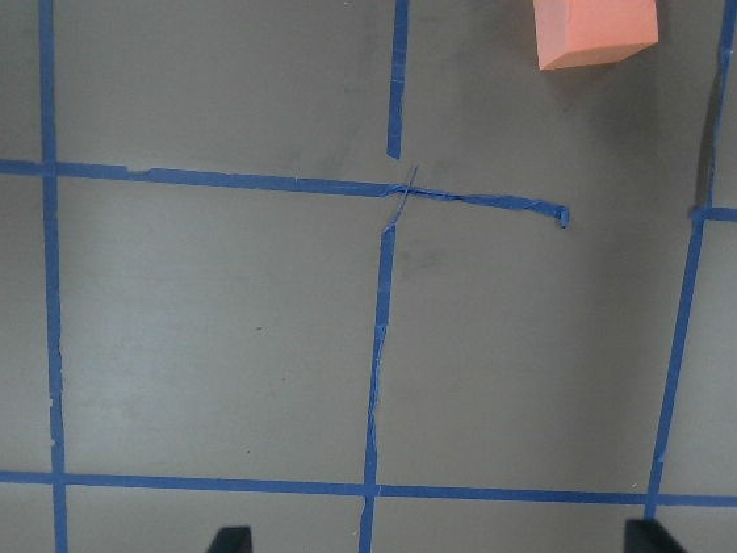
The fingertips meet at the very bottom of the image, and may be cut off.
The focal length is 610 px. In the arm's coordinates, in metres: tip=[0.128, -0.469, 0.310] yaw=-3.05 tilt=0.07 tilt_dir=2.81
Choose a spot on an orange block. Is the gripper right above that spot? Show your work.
Orange block: at (580, 32)
Spot straight below the gripper: (381, 338)
Error right in the image ≈ 0.127 m
Error up in the image ≈ 0.202 m
Image right, in the arm's axes = (cos(yaw), sin(yaw)) = (cos(-3.05), sin(-3.05)) = (-0.996, -0.091)
Image up, in the arm's axes = (-sin(yaw), cos(yaw)) = (0.091, -0.996)
Move = error right * image right + error up * image up = 0.127 * (-0.996, -0.091) + 0.202 * (0.091, -0.996) = (-0.108, -0.213) m
New position = tip + move = (0.128, -0.469) + (-0.108, -0.213) = (0.020, -0.682) m
Distance to move = sqrt((-0.108)^2 + (-0.213)^2) = 0.239 m
Lined up (within 0.02 m)? 0.239 >= 0.02, so no
